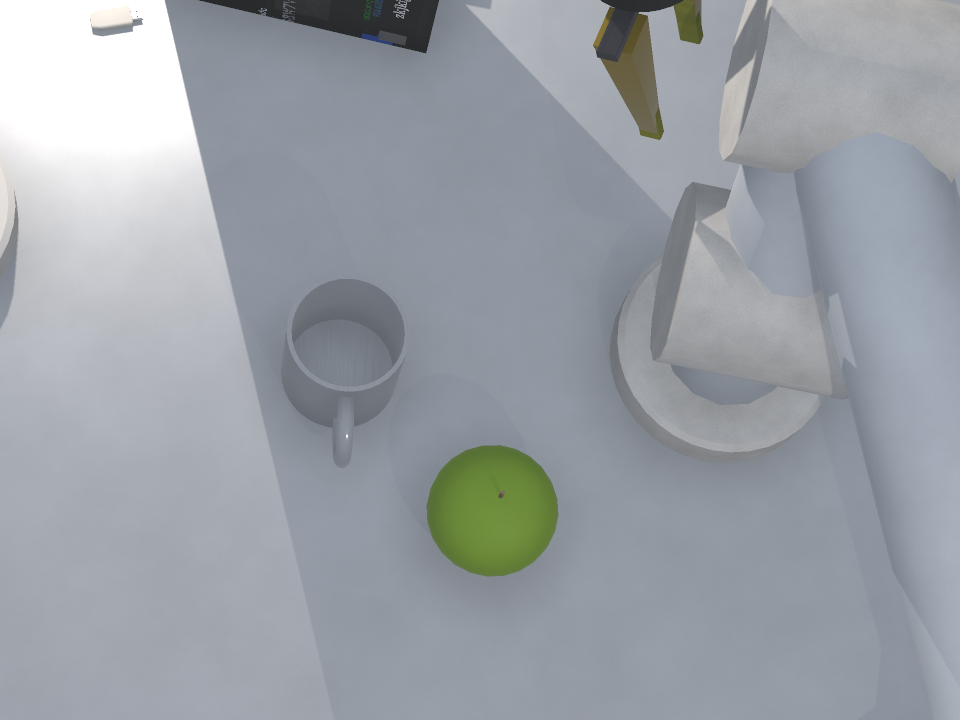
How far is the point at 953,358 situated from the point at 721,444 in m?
0.260

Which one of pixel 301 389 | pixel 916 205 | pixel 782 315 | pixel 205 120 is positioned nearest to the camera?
pixel 916 205

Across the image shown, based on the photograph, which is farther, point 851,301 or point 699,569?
point 699,569

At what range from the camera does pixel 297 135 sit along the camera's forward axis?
1439 millimetres

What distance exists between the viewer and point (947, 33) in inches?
45.25

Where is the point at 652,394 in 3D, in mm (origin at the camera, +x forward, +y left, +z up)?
(1380, -109, -22)

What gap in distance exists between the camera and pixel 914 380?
3.747ft

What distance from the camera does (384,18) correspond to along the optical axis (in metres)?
1.430

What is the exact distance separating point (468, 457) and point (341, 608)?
126 millimetres

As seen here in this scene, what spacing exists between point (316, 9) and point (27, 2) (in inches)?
7.57

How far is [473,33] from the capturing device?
147.7 centimetres

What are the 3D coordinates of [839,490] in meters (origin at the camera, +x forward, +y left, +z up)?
(1.415, -0.234, -0.085)

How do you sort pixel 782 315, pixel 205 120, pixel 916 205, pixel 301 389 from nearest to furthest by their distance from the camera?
pixel 916 205 < pixel 782 315 < pixel 301 389 < pixel 205 120

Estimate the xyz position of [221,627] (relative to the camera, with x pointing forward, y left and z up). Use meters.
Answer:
(1.338, 0.159, -0.165)

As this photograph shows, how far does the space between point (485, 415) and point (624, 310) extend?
0.367 feet

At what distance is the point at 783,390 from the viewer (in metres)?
1.392

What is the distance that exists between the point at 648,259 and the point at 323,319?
0.728 ft

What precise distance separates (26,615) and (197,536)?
0.374ft

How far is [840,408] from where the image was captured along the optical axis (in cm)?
143.1

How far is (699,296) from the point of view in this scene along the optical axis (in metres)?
1.244

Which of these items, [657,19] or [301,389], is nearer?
[301,389]

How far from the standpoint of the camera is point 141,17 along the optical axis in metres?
1.445
